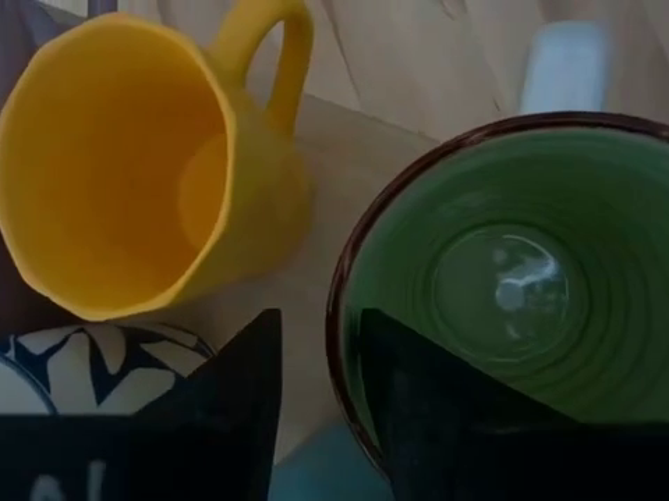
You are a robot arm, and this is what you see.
1. Could you check if the handle seen at (254, 25) is to the left or right of the green mug seen at (540, 244) in this image? Format: JSON
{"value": "left"}
2. Assuming the green mug seen at (540, 244) stays put, should the handle seen at (254, 25) be carried down or up in the picture to reach it? Format: JSON
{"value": "down"}
